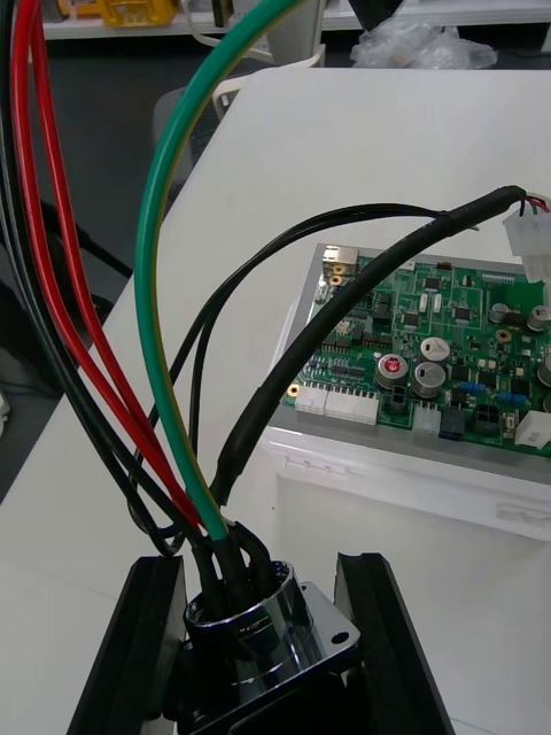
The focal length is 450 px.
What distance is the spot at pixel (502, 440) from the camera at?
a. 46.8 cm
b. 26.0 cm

b.

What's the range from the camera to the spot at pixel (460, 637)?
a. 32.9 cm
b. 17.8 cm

a.

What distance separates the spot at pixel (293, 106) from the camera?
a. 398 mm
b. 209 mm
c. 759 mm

c.

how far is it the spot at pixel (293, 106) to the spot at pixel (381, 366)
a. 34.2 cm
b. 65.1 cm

b.

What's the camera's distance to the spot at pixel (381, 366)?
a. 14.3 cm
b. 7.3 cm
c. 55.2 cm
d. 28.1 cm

d.

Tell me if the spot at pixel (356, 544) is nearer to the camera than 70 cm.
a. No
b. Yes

b.

